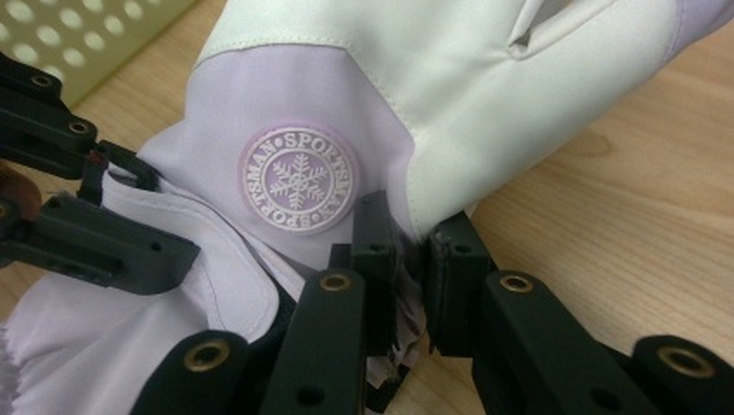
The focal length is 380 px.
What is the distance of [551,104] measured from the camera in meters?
0.080

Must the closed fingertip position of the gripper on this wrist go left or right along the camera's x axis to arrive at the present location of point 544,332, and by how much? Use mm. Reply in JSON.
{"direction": "right", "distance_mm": 18}

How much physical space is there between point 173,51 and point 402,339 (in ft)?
0.774

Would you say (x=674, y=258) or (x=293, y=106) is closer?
(x=293, y=106)

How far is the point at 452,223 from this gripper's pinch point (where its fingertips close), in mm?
26

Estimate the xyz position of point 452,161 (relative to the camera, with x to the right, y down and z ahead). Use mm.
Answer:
(20, -10, 86)

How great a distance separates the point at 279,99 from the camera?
8.3 cm

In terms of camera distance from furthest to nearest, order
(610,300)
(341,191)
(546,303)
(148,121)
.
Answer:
(148,121)
(610,300)
(341,191)
(546,303)

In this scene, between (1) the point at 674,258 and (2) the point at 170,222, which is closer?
(2) the point at 170,222

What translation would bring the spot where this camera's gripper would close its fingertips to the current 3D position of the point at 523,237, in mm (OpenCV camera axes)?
(52, 5, 32)

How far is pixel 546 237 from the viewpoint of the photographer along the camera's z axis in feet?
0.469

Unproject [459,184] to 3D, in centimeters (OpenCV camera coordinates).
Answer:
(2.1, -0.5, 8.6)

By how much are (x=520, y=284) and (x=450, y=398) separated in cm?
7.4

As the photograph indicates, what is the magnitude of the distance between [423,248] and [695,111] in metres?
0.144

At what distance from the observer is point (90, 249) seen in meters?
0.087

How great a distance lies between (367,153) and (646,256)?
11.3 cm

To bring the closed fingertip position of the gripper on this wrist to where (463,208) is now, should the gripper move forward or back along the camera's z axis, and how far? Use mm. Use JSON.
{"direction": "back", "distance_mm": 21}

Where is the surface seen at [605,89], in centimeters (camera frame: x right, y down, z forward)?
(5.1, -2.5, 7.9)

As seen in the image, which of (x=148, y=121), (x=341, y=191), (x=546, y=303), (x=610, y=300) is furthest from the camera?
(x=148, y=121)

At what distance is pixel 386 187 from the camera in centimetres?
9.3

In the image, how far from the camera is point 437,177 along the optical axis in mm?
87

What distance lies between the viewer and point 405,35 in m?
0.083

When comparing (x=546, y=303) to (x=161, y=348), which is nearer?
(x=546, y=303)

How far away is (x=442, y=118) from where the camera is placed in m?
0.086

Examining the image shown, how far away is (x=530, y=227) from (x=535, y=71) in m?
0.081

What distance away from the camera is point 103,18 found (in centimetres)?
21.7

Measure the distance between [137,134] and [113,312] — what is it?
14.9 centimetres
